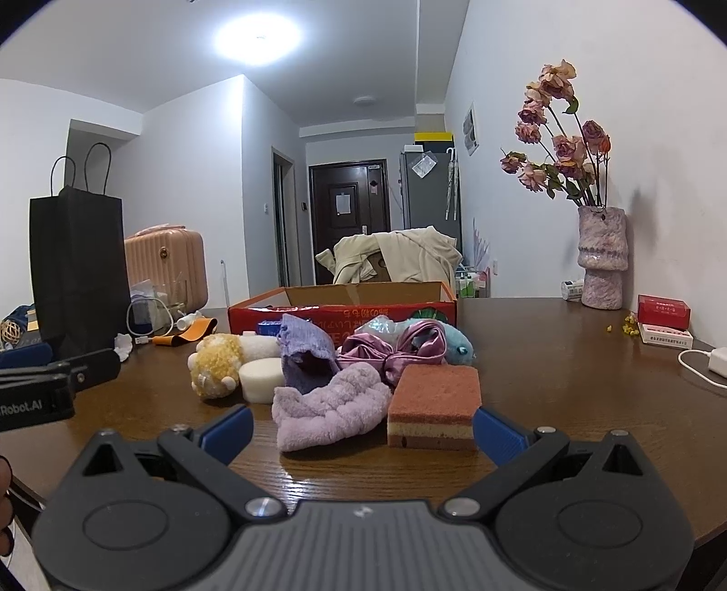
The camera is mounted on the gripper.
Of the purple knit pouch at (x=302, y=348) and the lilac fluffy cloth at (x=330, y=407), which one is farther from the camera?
the purple knit pouch
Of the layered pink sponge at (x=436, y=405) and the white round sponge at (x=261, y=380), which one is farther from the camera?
the white round sponge
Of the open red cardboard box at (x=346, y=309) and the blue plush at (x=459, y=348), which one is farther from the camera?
the open red cardboard box
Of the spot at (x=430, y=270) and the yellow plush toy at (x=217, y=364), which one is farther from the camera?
the spot at (x=430, y=270)
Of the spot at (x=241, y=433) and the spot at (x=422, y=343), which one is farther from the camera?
the spot at (x=422, y=343)
